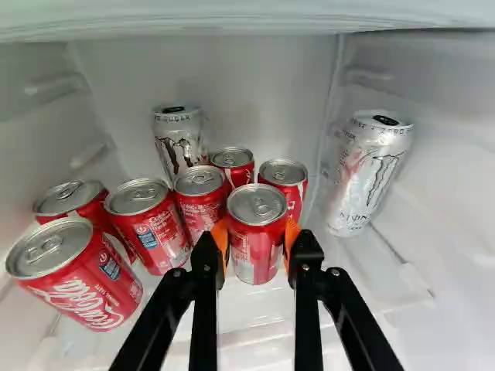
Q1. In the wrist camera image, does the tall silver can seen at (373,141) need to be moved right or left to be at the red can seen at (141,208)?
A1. left

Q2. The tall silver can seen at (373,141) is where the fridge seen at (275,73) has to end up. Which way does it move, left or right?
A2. right

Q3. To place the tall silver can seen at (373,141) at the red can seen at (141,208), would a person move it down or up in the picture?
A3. down

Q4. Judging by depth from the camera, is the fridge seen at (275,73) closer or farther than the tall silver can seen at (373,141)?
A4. farther

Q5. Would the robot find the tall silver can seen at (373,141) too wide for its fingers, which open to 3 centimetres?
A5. yes

